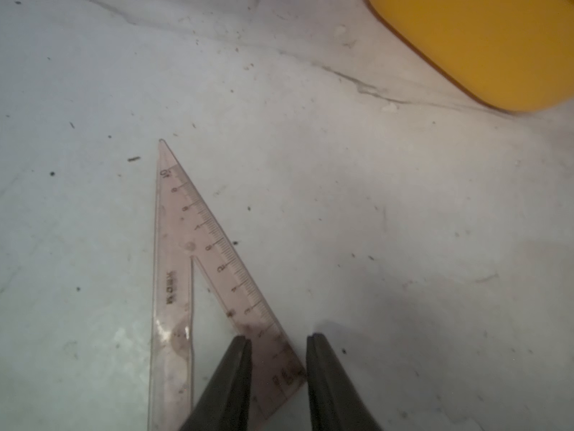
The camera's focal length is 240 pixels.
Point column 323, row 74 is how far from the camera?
around 13.6 cm

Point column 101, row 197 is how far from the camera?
around 10.3 cm

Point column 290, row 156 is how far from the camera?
around 12.1 cm

